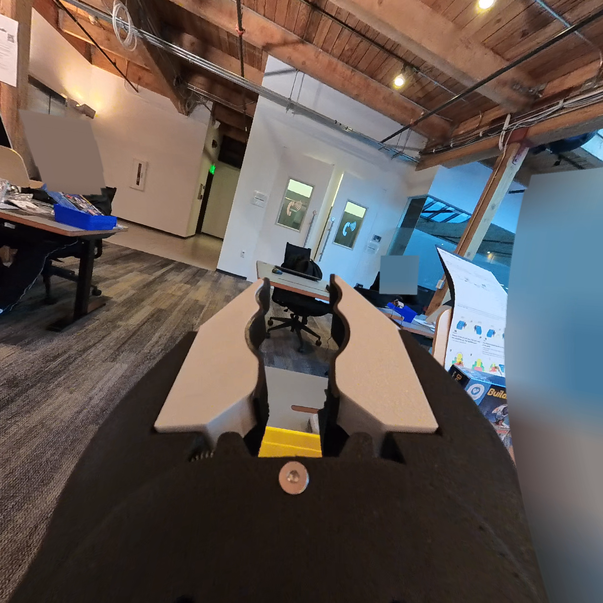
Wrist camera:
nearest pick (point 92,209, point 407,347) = point 407,347
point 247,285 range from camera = 4.51 metres
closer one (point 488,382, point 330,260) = point 488,382
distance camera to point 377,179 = 4.62 metres
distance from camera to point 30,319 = 1.73 metres
